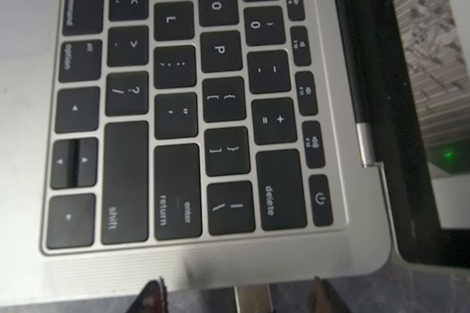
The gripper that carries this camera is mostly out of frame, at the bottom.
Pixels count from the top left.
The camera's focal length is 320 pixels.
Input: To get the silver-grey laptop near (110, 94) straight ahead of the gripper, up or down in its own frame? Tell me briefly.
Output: Move up.
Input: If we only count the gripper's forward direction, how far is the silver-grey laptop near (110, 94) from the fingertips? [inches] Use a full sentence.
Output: The approach depth from the fingertips to the silver-grey laptop near (110, 94) is about 2.0 inches.
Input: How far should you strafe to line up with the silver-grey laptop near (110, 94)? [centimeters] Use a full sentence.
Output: The lateral shift required before the jaws line up with the silver-grey laptop near (110, 94) is 4.9 centimeters to the left.
